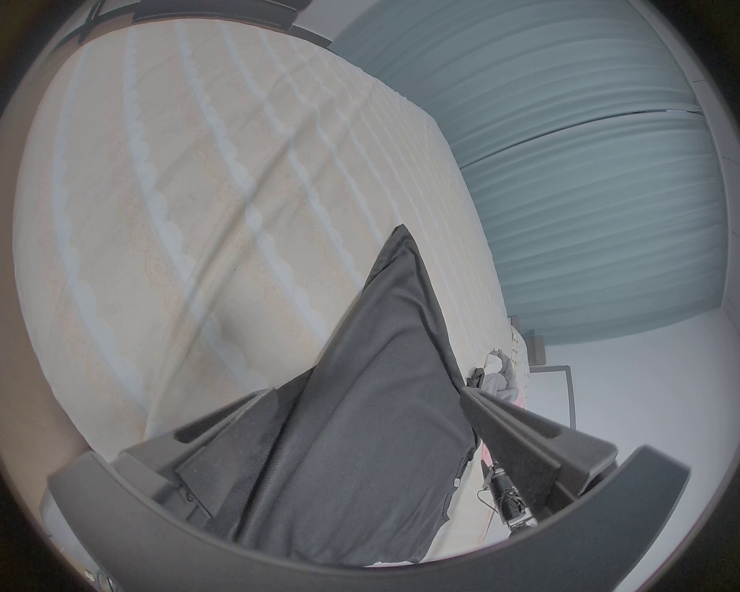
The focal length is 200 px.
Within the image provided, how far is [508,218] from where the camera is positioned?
1193 millimetres

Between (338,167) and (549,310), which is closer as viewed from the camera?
(338,167)

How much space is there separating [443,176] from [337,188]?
583 millimetres

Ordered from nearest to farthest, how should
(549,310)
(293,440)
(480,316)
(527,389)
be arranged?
(293,440) < (480,316) < (527,389) < (549,310)

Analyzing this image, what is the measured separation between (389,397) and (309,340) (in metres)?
0.132

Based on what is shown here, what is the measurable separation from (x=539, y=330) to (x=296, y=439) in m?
2.139

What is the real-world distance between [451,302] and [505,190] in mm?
1254

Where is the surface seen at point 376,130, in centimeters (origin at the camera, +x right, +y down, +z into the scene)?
(1.5, -33.9, 33.9)

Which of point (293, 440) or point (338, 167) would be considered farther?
point (338, 167)

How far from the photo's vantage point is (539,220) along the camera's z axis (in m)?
1.075

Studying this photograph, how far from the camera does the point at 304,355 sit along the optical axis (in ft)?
0.557

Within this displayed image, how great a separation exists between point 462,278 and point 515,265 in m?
1.189

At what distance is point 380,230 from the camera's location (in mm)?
281

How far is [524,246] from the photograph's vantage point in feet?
3.989

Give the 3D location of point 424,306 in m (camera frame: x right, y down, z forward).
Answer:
(0.088, 0.017, 0.311)

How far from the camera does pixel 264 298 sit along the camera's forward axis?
0.501ft

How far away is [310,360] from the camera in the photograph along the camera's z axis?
0.566ft

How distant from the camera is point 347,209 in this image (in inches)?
9.36

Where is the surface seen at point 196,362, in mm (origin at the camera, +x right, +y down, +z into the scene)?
(-118, 46, 107)

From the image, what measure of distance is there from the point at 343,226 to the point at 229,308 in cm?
15.4

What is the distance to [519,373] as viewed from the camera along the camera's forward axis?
0.988 metres

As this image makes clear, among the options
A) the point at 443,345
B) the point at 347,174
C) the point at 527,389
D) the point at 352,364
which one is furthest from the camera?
the point at 527,389

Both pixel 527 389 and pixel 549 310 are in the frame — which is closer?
pixel 527 389
